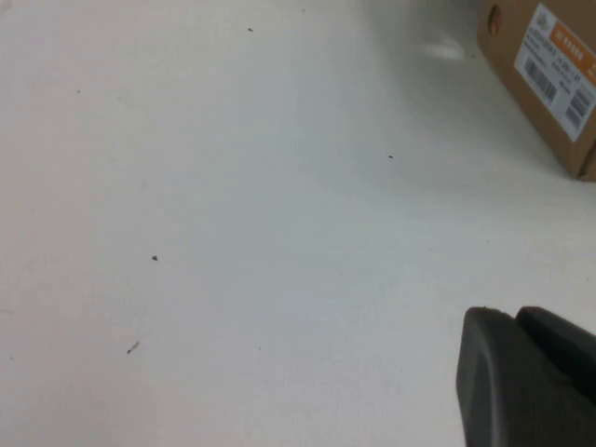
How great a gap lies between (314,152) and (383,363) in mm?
154

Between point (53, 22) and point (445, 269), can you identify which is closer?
point (445, 269)

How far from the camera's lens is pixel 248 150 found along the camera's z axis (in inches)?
13.57

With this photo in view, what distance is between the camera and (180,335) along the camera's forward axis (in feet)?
0.79

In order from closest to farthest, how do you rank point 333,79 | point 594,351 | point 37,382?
1. point 594,351
2. point 37,382
3. point 333,79

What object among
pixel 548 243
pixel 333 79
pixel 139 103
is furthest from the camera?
pixel 333 79

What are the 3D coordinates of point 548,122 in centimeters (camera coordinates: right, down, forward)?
(17.5, -7.9, 39.5)

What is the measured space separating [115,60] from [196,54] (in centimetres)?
5.8

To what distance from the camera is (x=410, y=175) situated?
34.9 cm

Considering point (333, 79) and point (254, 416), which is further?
point (333, 79)

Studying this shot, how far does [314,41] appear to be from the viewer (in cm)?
46.3

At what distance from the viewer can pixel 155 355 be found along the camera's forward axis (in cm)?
23.4

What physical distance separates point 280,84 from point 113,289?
213 mm

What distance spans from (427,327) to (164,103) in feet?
0.72

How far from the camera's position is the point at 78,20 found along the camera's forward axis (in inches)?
16.97

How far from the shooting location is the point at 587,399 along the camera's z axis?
0.08 m

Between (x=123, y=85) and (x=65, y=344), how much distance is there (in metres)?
0.20

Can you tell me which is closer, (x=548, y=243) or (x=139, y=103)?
(x=548, y=243)

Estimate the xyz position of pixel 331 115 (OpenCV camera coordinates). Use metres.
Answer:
(0.025, -0.082, 0.385)

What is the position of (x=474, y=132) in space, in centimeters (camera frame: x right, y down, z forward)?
(12.5, -7.2, 39.6)

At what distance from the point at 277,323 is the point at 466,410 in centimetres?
15.1

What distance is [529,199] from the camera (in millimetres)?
348

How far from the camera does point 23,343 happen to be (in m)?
0.23
